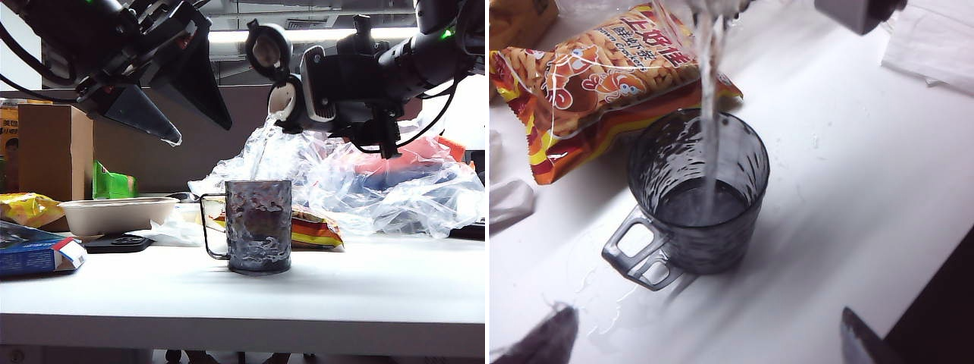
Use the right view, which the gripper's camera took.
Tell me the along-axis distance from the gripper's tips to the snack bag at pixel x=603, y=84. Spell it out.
seven inches
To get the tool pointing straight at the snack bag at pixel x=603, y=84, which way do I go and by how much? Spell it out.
left three inches; up one inch
